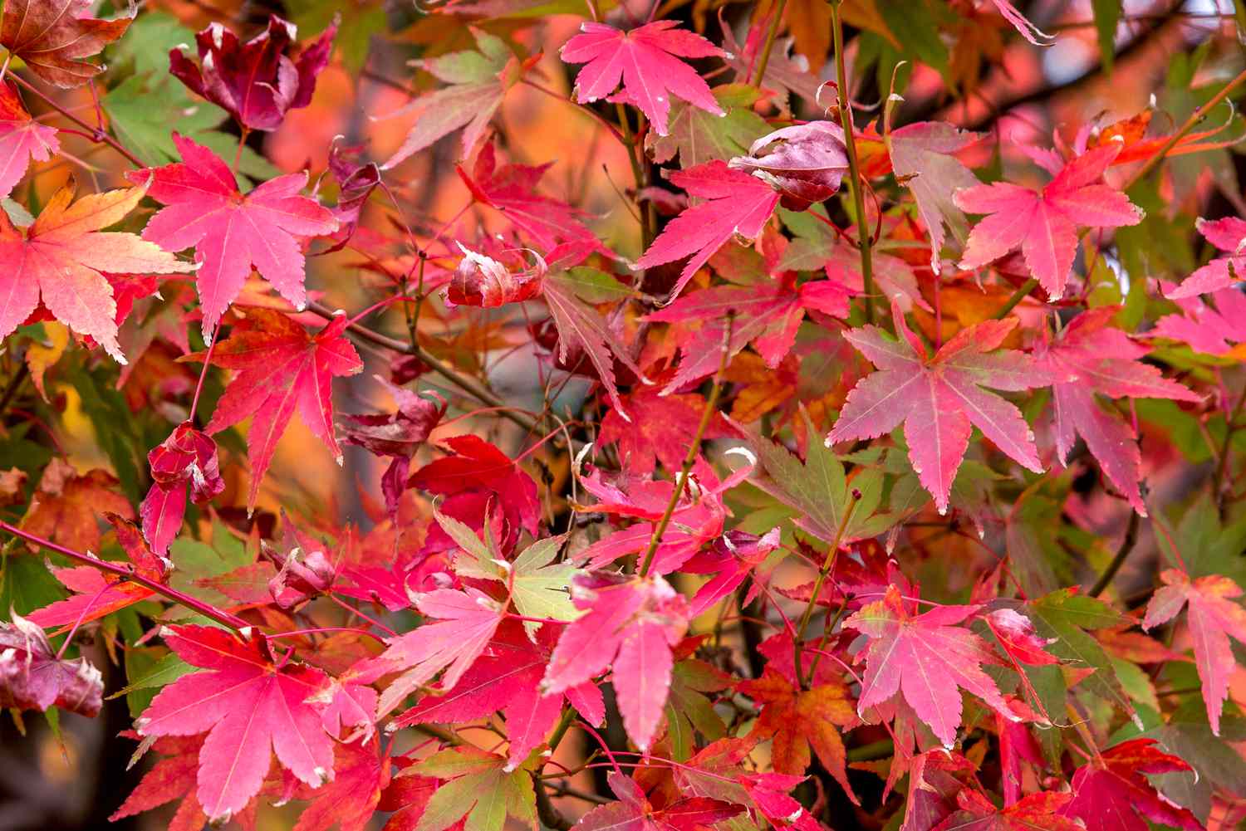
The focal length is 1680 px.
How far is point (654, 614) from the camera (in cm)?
47.6
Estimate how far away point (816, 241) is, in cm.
66.7
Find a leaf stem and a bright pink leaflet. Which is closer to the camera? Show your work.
Leaf stem: pixel (690, 452), depth ~ 48.5 cm
Bright pink leaflet: pixel (941, 398), depth ~ 58.6 cm
Comparison: 48.5 < 58.6
Answer: leaf stem
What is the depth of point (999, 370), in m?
0.593
